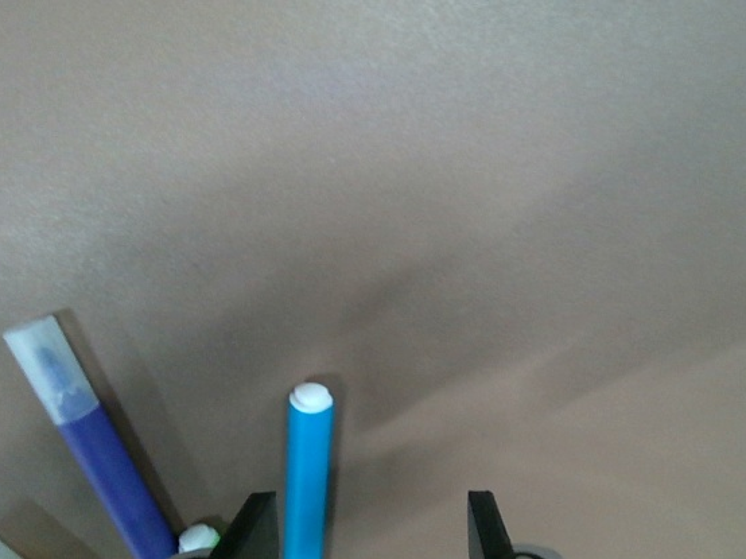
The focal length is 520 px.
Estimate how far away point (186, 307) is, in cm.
18.1
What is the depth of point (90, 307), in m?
0.179
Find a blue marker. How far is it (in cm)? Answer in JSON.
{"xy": [311, 403], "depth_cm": 18.5}
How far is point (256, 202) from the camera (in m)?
0.170
